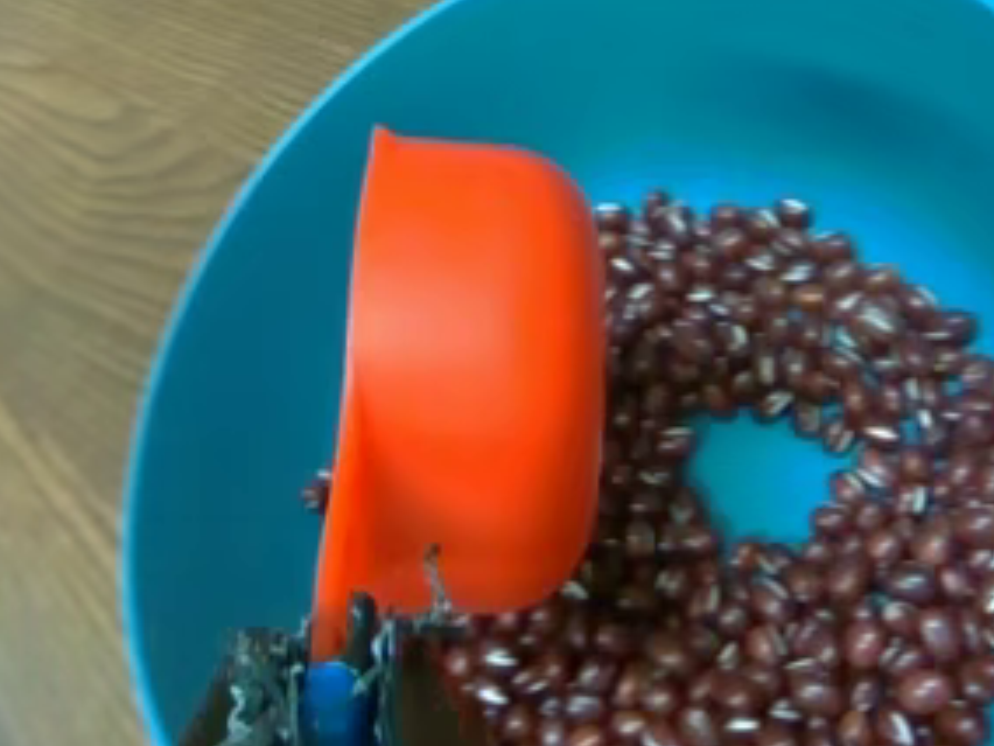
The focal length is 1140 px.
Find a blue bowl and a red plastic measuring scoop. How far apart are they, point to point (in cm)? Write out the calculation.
Blue bowl: at (729, 54), depth ~ 20.8 cm
Red plastic measuring scoop: at (463, 485), depth ~ 12.5 cm
Difference in the image plane ~ 8.4 cm
Depth difference = 20.8 - 12.5 = 8.3 cm
Total distance = sqrt(difference in the image plane**2 + depth difference**2) = sqrt(8.4**2 + 8.3**2) = 11.8 cm
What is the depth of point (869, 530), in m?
0.186
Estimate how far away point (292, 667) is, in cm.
8.1
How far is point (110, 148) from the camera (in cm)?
47.1
